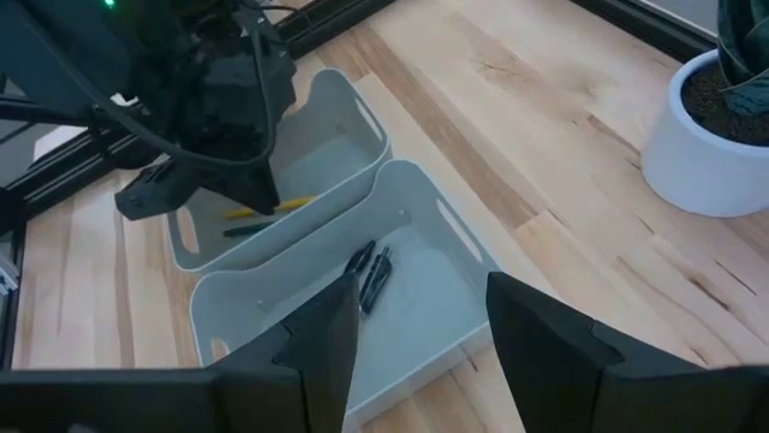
sideways move to the small potted plant (meters): right 0.193
fingertip plane to the small potted plant (meters): 0.150
required lateral move for the adjoining tray @ (425, 326): right
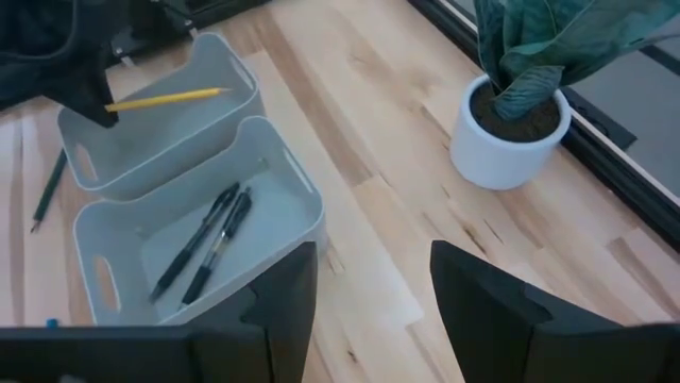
sideways move to the white pot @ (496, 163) (meters): right 0.134
fingertip plane to the potted plant (meters): 0.146
required lateral move for the yellow pencil: left
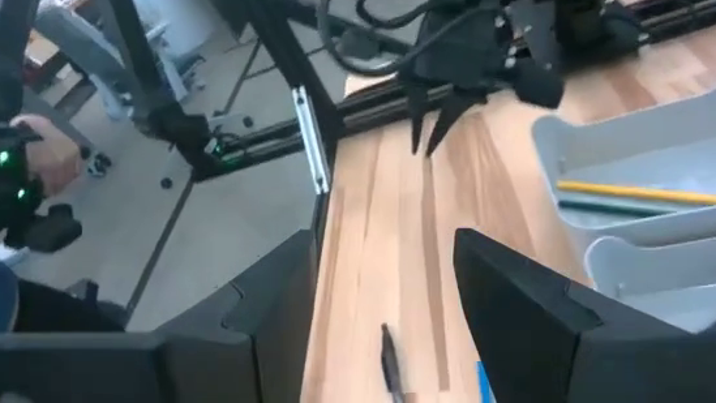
sideways move to the adjoining tray @ (684, 144) (meters): right 0.316
fingertip plane to the adjoining tray @ (684, 144) (meters): 0.292
required lateral move for the yellow pencil: right
